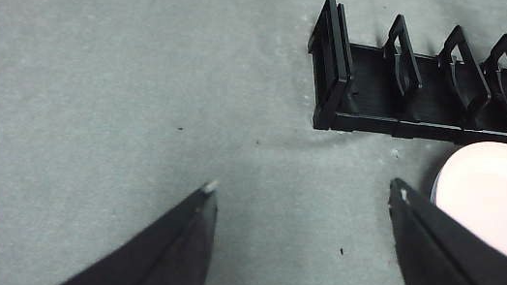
Which way should a virtual pan shift the view, left or right, so that the pink plate at (506,194) drifts toward the edge?
left

To hold on to the pink plate at (506,194) for as long as possible while panning, which way should the camera go, right or left?
right

